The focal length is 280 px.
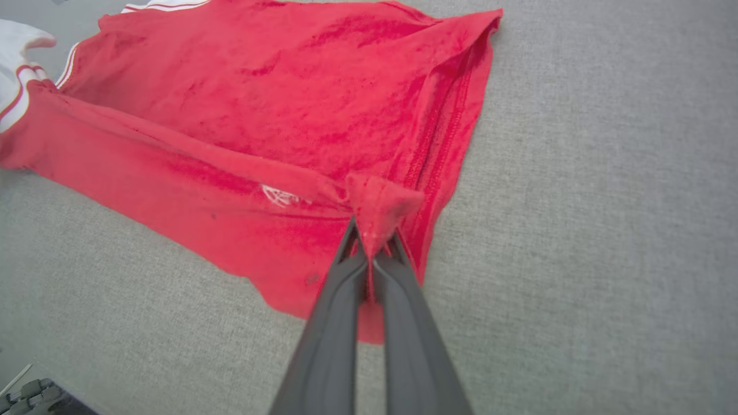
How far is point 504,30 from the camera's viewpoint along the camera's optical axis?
216 mm

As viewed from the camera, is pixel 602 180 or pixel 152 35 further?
pixel 152 35

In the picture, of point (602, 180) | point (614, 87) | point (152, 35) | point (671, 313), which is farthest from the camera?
point (152, 35)

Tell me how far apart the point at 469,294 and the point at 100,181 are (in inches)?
11.38

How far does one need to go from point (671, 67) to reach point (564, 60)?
73 mm

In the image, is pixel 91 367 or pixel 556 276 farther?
pixel 91 367

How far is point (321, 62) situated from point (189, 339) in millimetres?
217

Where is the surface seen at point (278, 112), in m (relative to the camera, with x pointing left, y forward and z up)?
(0.066, 0.211, 0.068)

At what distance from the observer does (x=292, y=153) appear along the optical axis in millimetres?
195

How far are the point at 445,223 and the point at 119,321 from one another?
0.226 metres

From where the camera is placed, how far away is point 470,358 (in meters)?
0.138

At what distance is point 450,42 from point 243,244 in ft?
0.657

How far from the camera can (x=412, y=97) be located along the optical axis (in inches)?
7.57

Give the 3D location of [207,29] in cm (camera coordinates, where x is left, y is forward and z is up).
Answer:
(16.0, 27.7, 17.5)

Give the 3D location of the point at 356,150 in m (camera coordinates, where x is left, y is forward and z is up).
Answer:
(0.007, 0.186, 0.035)

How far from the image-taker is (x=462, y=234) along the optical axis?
158 mm

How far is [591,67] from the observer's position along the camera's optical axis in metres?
0.190

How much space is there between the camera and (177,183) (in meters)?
0.202

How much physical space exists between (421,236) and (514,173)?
0.068 meters

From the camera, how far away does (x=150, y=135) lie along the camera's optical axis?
20.1cm

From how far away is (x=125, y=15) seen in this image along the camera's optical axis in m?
0.317

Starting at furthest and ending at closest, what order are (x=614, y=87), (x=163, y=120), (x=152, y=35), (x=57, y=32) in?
(x=57, y=32)
(x=152, y=35)
(x=163, y=120)
(x=614, y=87)

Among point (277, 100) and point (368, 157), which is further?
point (277, 100)
